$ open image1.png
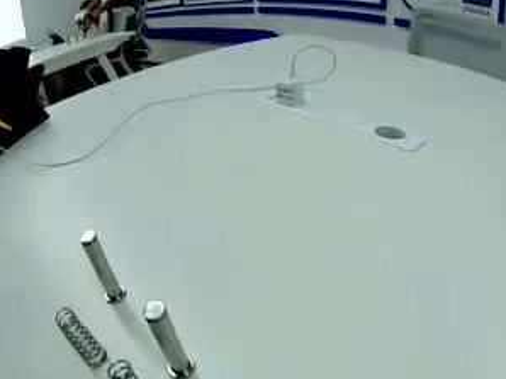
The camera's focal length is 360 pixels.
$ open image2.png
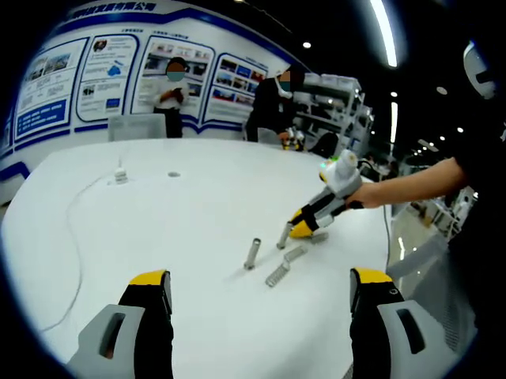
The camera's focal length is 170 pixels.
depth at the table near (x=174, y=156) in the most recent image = 0.624 m.
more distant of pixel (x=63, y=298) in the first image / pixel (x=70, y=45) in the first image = Pixel (x=70, y=45) in the first image.
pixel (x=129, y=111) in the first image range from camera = 0.603 m.
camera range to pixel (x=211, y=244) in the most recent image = 0.274 m.
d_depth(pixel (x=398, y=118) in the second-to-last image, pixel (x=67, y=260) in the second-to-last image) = 0.207 m.
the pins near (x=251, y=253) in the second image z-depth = 0.231 m.
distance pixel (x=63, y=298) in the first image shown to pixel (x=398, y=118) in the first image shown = 0.474 m.
